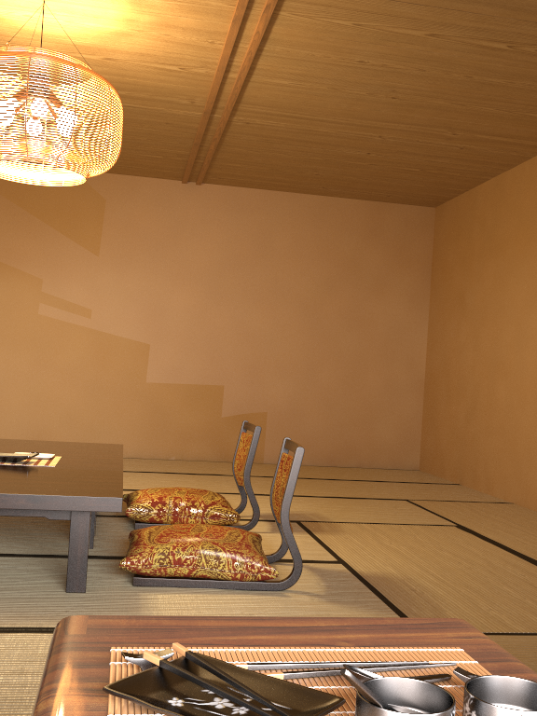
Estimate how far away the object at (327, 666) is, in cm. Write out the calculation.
Edges: (237, 666), (451, 663)
Physical size ≈ 22.5 cm
Size in pixels = √((451 - 237)² + (666 - 663)²) = 214 px
Focal length ≈ 830 px
Distance = focal length × physical size / size in pixels = 830 × 22.5 / 214 = 87.3 cm
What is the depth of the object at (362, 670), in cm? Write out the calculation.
Edges: (271, 671), (456, 665)
Physical size ≈ 19.3 cm
Size in pixels = √((456 - 271)² + (671 - 665)²) = 185 px
Distance = focal length × physical size / size in pixels = 830 × 19.3 / 185 = 86.6 cm
